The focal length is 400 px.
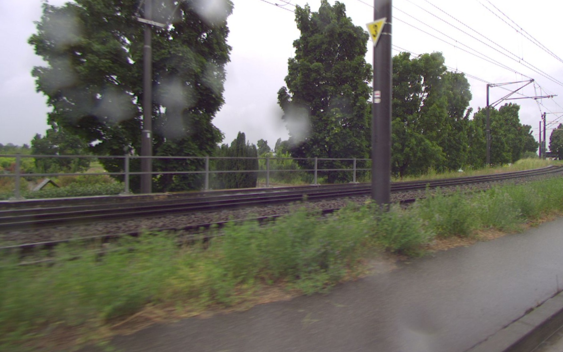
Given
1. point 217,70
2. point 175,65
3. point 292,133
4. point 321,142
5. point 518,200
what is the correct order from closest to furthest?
point 518,200 → point 175,65 → point 217,70 → point 321,142 → point 292,133

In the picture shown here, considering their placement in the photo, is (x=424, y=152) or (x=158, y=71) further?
(x=424, y=152)

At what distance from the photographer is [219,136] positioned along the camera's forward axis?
18.1 m

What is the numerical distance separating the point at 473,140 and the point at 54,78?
4026 centimetres

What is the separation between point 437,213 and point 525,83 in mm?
30277

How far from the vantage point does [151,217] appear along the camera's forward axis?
820cm

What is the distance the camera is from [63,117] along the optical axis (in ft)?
45.6

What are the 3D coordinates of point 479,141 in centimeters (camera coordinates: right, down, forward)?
(2193, -366, 4223)

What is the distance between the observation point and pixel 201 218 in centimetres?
833

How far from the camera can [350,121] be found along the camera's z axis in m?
20.0

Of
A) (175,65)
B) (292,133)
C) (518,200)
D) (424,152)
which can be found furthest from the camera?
(424,152)

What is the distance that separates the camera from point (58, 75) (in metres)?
13.3

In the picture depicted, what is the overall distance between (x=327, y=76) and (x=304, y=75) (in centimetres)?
121

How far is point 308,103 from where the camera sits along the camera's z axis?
20444mm

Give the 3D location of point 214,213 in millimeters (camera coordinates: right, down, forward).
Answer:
(-1436, 774, 8708)

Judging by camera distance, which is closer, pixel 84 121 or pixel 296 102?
pixel 84 121

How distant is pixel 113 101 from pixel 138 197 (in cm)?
390

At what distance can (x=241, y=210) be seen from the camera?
358 inches

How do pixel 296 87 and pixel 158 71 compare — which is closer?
pixel 158 71

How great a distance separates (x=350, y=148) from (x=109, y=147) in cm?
1116

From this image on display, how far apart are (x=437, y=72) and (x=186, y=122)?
19.3 meters

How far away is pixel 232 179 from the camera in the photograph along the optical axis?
94.4 ft

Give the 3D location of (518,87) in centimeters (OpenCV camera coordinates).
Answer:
(1953, -694, 3102)
